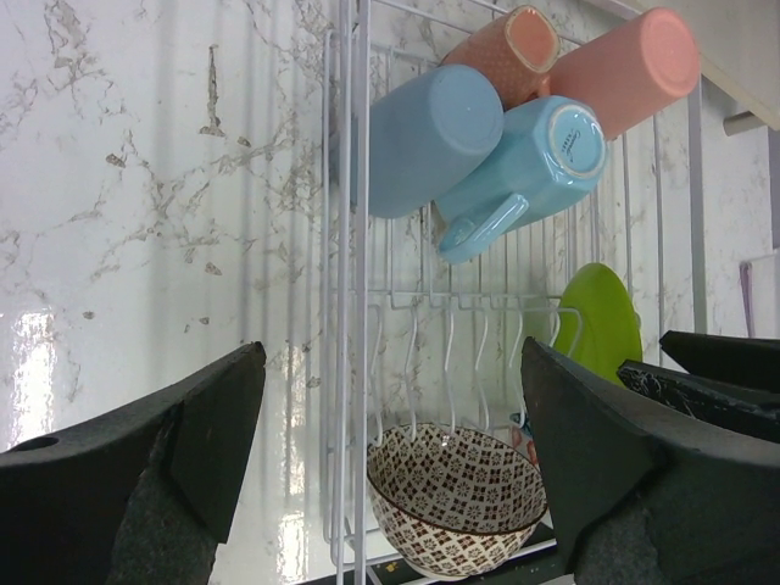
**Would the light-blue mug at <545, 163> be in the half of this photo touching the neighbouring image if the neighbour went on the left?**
no

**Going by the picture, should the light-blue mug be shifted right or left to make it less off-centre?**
left

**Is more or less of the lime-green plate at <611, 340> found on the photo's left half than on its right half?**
less

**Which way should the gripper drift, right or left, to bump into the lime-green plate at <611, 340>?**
right

